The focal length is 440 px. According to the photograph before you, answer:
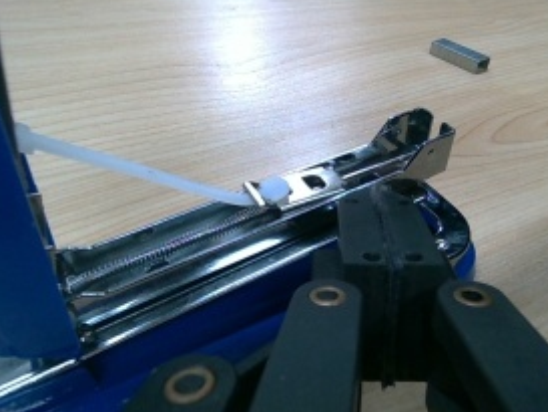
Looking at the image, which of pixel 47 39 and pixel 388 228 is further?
pixel 47 39

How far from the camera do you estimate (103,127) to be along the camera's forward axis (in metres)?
0.19

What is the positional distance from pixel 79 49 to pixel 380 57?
17.3 cm

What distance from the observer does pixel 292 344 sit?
0.194 feet

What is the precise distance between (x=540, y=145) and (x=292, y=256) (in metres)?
0.15

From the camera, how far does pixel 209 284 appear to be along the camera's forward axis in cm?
8.6

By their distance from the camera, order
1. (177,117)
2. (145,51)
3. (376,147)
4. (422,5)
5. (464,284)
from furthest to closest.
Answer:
(422,5)
(145,51)
(177,117)
(376,147)
(464,284)

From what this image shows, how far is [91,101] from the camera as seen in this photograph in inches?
8.35

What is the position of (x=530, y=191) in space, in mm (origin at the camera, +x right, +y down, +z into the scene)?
(101, -6, 160)

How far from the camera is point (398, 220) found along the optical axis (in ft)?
0.29

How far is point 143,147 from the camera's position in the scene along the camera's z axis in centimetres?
18.3

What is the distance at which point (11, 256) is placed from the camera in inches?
2.85

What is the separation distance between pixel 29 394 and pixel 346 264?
0.217 feet

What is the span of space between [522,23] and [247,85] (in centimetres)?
24.2

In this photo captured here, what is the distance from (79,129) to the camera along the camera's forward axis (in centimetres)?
19.3

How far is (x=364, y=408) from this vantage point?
0.328 ft

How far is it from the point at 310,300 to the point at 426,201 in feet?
0.16

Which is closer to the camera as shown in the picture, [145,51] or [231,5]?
[145,51]

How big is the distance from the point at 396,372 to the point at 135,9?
0.31 meters

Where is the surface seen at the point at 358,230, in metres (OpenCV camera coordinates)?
(0.017, 0.005, 0.085)

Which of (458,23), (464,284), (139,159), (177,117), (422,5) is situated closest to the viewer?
(464,284)

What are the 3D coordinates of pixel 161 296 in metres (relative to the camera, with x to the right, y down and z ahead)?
(-0.022, 0.018, 0.088)

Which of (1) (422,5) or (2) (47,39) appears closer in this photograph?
(2) (47,39)
